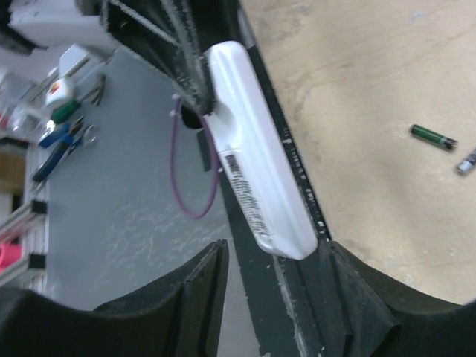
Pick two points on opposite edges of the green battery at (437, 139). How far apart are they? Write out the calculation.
True span: about 4.5 cm
Edge pixels: (410, 128), (456, 147)
Span in pixels = sqrt((456 - 410)^2 + (147 - 128)^2) = 50 px
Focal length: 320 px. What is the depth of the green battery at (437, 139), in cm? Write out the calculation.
Distance = focal length * true span / span in pixels = 320 * 4.5 / 50 = 28.8 cm
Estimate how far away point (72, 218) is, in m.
0.566
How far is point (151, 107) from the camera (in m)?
0.537
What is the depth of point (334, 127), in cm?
36.5
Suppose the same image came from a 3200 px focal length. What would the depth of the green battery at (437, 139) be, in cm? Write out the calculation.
Distance = focal length * true span / span in pixels = 3200 * 4.5 / 50 = 288.0 cm
